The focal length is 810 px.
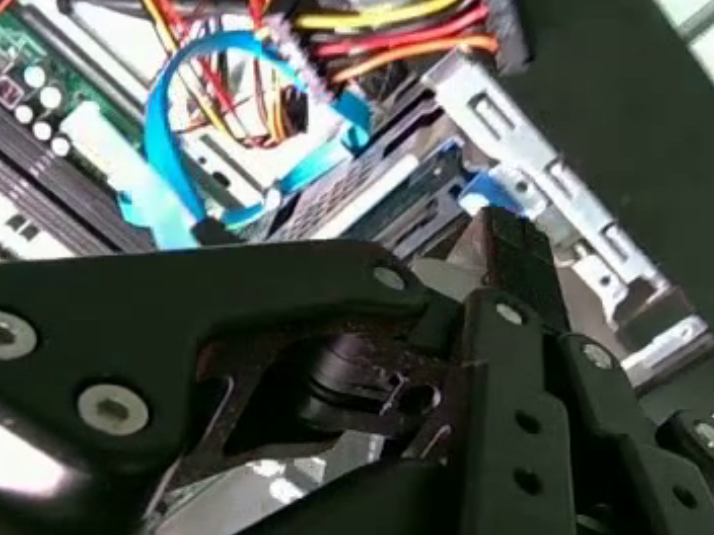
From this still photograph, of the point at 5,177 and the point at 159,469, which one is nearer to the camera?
the point at 159,469

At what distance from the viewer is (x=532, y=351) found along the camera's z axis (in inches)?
4.40

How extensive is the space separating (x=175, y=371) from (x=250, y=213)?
0.777 feet

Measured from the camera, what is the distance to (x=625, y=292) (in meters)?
0.212

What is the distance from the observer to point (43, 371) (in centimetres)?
7.4

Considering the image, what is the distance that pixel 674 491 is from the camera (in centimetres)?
9.1

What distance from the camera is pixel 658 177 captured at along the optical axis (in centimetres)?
18.1

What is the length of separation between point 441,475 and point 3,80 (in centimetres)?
32.1

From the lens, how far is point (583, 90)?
0.174 metres

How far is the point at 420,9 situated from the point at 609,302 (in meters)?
0.098

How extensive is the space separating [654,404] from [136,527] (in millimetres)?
170

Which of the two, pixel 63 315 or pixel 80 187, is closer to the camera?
pixel 63 315

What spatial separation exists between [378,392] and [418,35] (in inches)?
3.38

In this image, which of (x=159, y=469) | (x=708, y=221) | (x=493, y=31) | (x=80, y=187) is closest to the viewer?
(x=159, y=469)

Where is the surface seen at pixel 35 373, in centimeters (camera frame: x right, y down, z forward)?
(-2.8, 0.9, 7.3)

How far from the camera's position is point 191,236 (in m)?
0.160

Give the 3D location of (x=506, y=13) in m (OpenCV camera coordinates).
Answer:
(0.029, -0.049, 0.154)

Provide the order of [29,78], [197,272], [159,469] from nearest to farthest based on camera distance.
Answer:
1. [159,469]
2. [197,272]
3. [29,78]

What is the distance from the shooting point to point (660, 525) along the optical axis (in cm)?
8.3

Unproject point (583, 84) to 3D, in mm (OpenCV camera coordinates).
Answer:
(50, -40, 173)

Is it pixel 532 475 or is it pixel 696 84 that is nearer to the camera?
pixel 532 475

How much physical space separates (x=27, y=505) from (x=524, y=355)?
0.065 meters

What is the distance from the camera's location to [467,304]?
11.9 cm
